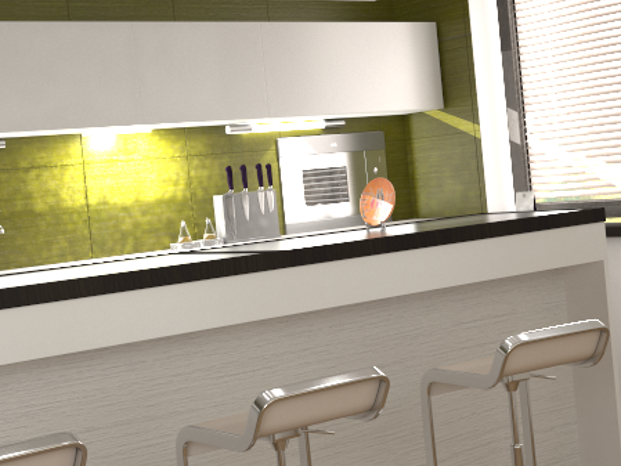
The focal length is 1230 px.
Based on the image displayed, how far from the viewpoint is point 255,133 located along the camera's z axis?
19.1 ft

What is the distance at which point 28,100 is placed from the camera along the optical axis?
15.8ft

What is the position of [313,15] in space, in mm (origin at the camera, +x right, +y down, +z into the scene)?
(14, -1075, 6046)

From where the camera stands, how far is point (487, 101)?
5965mm

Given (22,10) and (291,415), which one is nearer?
(291,415)

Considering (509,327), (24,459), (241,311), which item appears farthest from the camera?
(509,327)

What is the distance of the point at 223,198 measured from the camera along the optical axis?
5543 mm

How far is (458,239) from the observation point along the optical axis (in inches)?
162

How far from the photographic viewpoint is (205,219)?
223 inches

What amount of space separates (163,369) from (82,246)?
68.1 inches

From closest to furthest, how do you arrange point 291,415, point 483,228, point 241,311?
point 291,415 < point 241,311 < point 483,228

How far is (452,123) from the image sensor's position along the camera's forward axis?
608cm

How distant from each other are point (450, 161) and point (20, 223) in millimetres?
2174

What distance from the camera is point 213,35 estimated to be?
5.31 meters

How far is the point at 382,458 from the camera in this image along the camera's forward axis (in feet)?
13.7

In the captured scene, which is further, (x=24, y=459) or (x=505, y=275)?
(x=505, y=275)

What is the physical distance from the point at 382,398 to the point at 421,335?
1187mm

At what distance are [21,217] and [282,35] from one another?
1418 mm

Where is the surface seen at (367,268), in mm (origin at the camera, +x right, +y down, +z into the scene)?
(180, 114, 3894)

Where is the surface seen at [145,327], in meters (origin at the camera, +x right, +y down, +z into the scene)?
(-0.46, 0.26, 3.43)

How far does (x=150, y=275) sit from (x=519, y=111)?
298cm

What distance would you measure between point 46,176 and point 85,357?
1.83m
